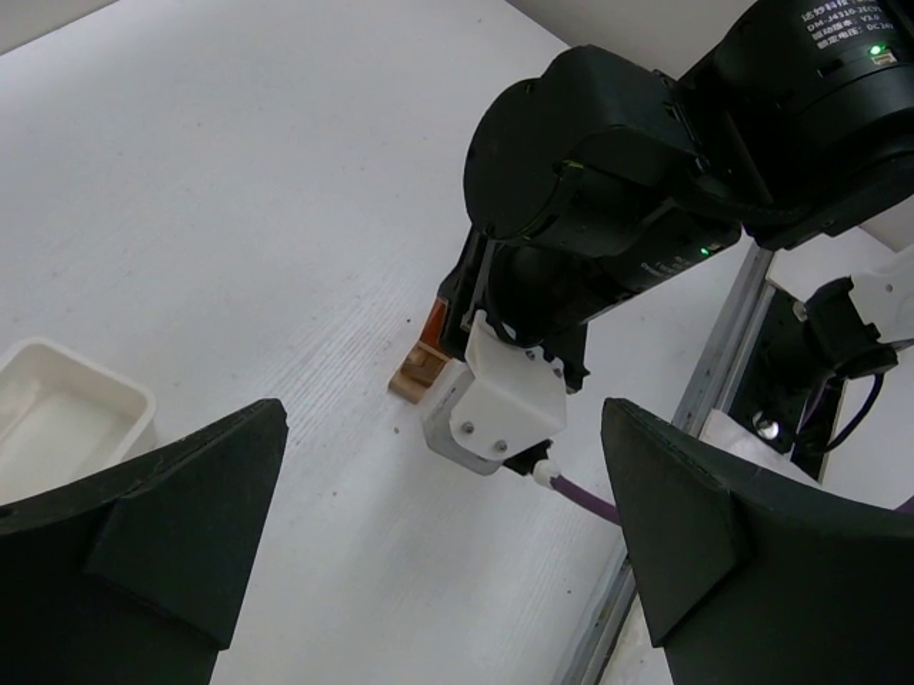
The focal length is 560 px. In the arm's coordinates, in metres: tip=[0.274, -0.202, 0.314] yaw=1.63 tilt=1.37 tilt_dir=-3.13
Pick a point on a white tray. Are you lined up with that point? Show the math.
White tray: at (70, 414)
Spot straight below the gripper: (348, 553)
Gap right in the picture ≈ -0.206 m
Gap up in the picture ≈ 0.086 m
Picture right, in the arm's axes = (cos(yaw), sin(yaw)) = (cos(1.63), sin(1.63)) = (-0.059, 0.998)
Picture up, in the arm's axes = (-sin(yaw), cos(yaw)) = (-0.998, -0.059)
Move = gap right × picture right + gap up × picture up = -0.206 × (-0.059, 0.998) + 0.086 × (-0.998, -0.059) = (-0.074, -0.211) m
Goal = tip + move = (0.274, -0.202) + (-0.074, -0.211) = (0.200, -0.413) m
Length of the move = √((-0.074)² + (-0.211)²) = 0.224 m
Lined up (within 0.02 m)? 0.224 ≥ 0.02, so no
